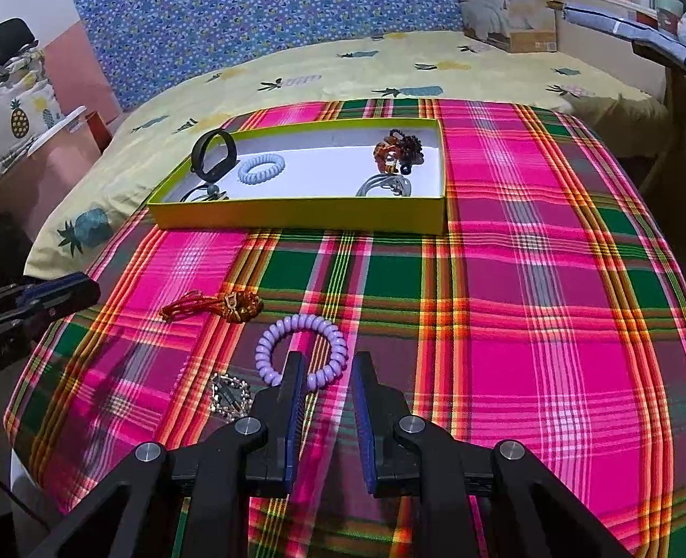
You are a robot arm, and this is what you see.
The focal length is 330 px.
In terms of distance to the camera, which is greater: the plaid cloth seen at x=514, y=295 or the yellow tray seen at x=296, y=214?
yellow tray
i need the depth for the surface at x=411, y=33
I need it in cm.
120.3
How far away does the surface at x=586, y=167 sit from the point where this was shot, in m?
0.274
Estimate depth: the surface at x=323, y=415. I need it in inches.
6.4
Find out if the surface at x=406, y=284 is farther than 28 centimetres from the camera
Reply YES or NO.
NO.
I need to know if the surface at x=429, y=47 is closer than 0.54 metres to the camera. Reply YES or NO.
NO.
